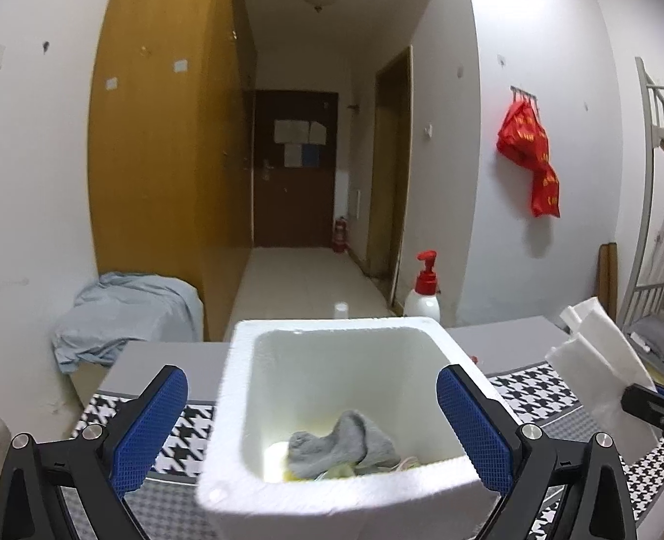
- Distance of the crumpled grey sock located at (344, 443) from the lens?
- 0.21m
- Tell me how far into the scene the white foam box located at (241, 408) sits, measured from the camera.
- 0.15m
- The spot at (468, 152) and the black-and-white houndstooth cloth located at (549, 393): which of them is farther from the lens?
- the spot at (468, 152)
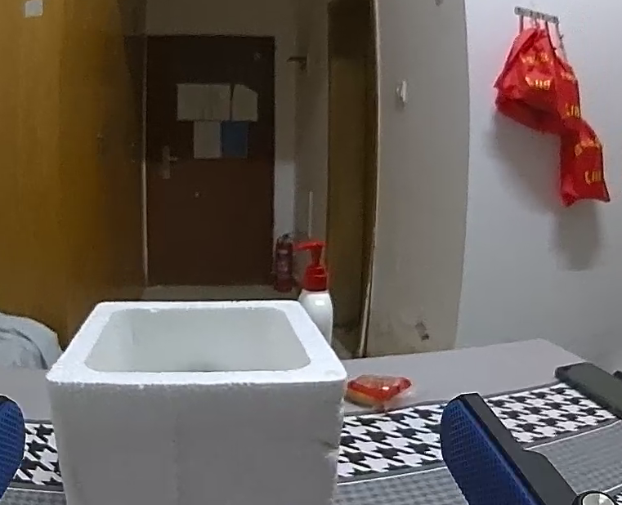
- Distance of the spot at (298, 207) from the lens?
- 3.93m
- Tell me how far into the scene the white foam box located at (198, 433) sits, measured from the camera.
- 0.28m
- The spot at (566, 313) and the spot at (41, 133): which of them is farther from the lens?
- the spot at (566, 313)
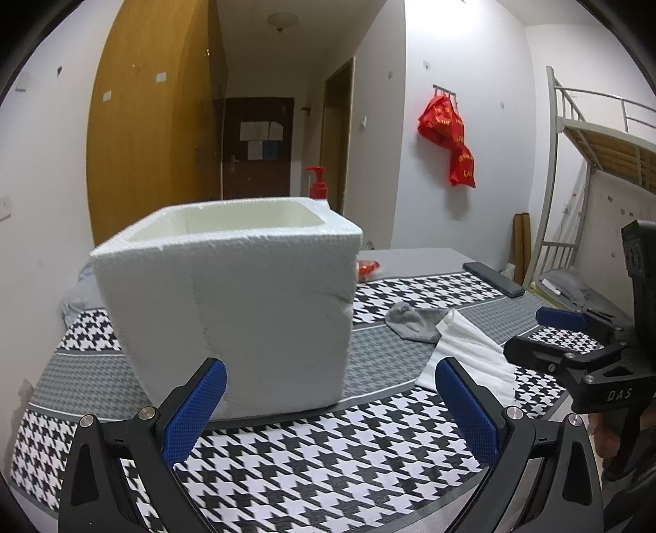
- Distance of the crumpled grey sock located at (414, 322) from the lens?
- 0.33m
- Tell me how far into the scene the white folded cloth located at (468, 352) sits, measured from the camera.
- 0.27m
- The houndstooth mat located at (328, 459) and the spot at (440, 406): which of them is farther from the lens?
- the spot at (440, 406)
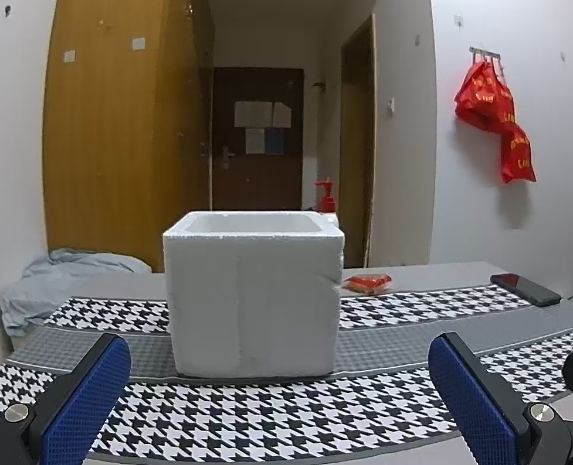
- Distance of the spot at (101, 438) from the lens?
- 0.25m
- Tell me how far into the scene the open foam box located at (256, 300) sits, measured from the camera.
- 0.35m
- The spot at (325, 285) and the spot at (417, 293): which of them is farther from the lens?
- the spot at (417, 293)
